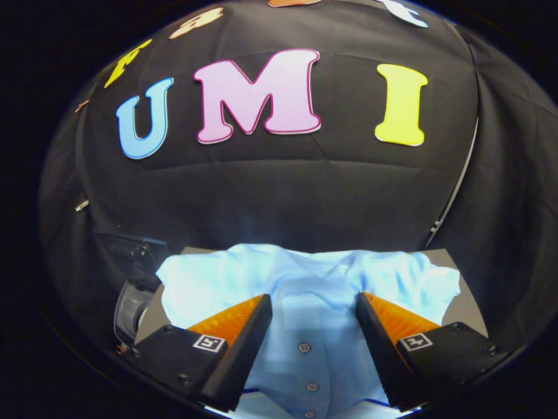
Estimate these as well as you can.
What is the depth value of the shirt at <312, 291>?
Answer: 13.4 centimetres.
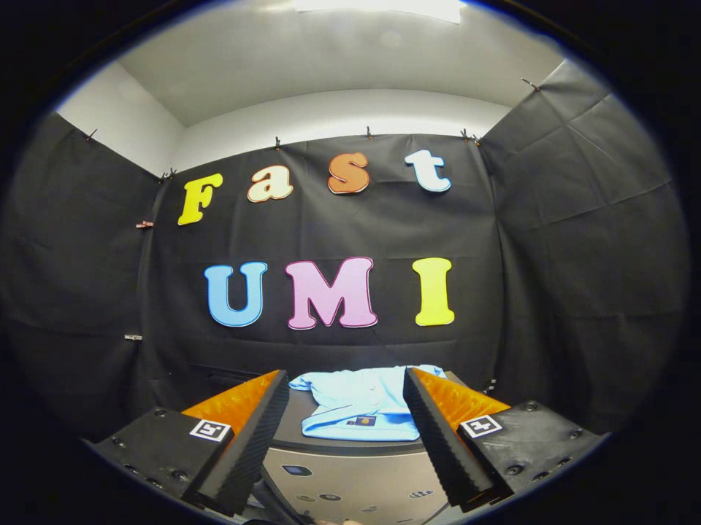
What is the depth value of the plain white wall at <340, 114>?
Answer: 128.3 centimetres.
